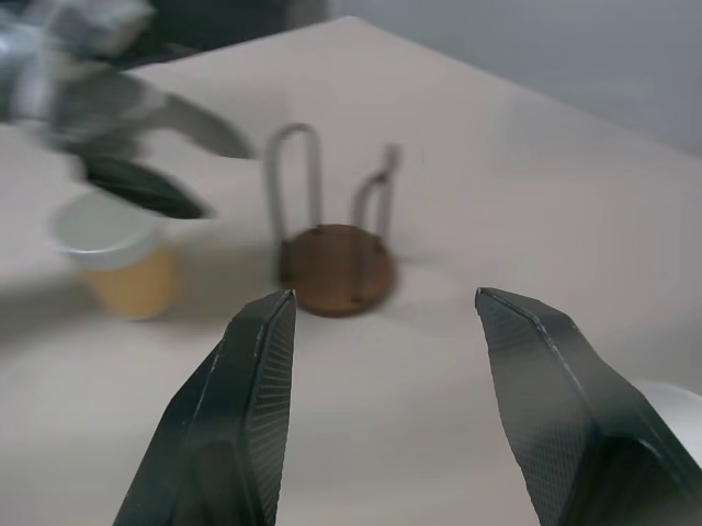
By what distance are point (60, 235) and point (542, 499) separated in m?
0.32

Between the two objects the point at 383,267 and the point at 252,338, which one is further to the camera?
the point at 383,267

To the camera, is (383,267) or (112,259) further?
(383,267)

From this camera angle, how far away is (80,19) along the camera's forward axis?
227 mm

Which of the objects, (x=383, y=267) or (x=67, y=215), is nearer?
(x=67, y=215)

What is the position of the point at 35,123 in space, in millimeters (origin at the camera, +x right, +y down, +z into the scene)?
(-171, -77, 236)

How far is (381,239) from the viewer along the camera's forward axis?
0.40 m

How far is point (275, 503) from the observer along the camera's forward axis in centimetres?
7.3

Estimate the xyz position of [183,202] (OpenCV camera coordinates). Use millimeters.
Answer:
(-95, -36, 254)

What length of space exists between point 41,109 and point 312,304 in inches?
8.46

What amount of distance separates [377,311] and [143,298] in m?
0.18

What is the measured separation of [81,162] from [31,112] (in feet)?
0.12

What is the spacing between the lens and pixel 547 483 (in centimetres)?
6.9

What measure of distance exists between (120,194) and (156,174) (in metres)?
0.02

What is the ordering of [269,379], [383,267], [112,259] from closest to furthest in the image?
1. [269,379]
2. [112,259]
3. [383,267]

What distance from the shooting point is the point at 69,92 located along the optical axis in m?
0.24

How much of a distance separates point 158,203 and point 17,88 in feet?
0.32

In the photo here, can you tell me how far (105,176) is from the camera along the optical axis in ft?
0.83

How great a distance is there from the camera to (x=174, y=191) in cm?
25.4

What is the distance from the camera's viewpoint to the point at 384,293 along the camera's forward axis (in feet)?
1.18

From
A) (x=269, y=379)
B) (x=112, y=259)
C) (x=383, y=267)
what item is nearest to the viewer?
(x=269, y=379)

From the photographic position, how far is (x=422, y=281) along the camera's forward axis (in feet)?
1.21

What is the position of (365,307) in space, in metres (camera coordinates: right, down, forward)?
(0.016, 0.036, 0.349)
